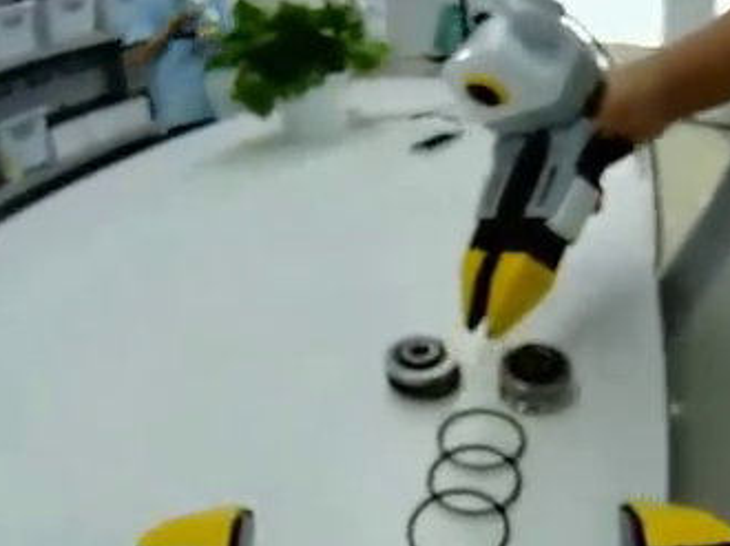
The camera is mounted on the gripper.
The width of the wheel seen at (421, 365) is 4.0 cm.
